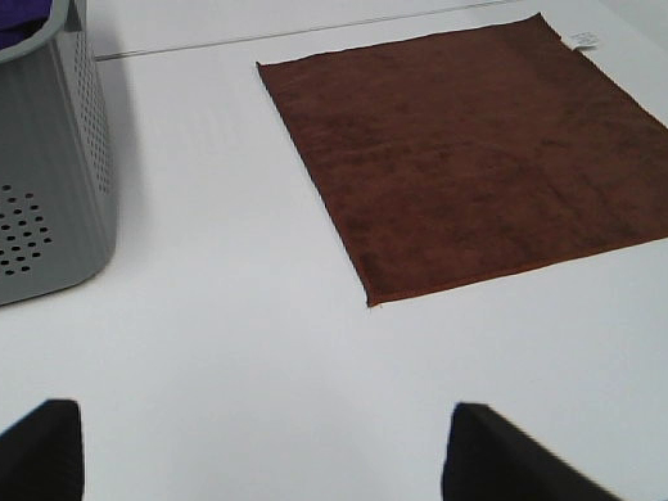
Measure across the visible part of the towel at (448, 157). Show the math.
True size ≈ 32.8 cm
Edge pixels: (317, 184), (653, 117)
Size in pixels = √((653 − 317)² + (184 − 117)²) = 343 px
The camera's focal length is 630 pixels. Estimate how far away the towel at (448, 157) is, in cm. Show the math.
Distance from the camera = focal length × true size ÷ size in pixels = 630 × 32.8 ÷ 343 = 60.2 cm
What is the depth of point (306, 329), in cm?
44.7
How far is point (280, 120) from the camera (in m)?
0.612
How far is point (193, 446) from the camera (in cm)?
39.0
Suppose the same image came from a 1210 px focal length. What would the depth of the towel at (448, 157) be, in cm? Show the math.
Distance from the camera = focal length × true size ÷ size in pixels = 1210 × 32.8 ÷ 343 = 115.7 cm
